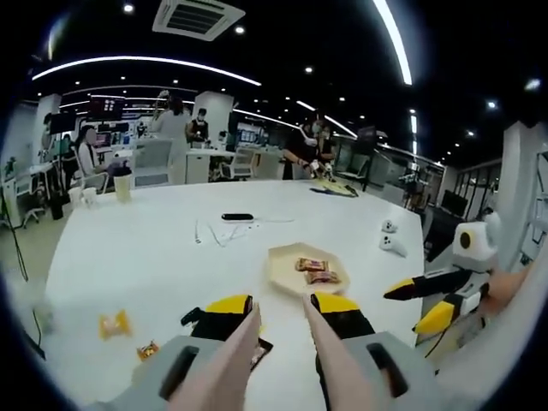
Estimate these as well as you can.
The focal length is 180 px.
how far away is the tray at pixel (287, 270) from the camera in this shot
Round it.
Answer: 0.4m
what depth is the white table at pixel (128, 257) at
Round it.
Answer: 0.3m
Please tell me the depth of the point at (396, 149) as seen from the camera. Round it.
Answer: 4.5m
